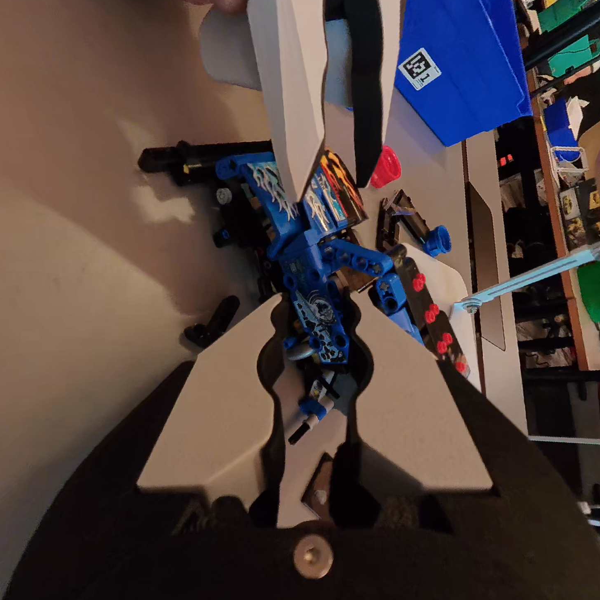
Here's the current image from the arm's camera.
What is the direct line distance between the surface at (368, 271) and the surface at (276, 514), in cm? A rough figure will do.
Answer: 14 centimetres
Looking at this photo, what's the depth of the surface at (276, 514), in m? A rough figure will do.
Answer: 0.17 metres
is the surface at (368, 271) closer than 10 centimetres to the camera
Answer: no
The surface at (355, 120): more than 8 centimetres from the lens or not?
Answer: yes
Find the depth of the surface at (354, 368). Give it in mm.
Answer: 107 millimetres
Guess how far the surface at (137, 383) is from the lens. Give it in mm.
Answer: 144 millimetres
